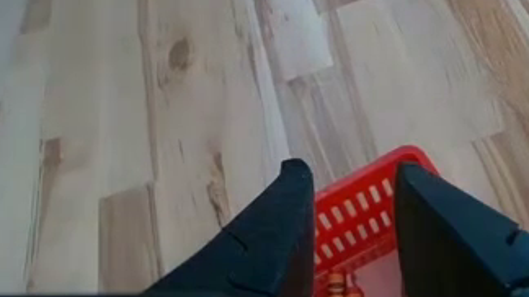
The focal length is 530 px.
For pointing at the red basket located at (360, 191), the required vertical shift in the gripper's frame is down.
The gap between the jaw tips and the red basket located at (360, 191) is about 147 mm.
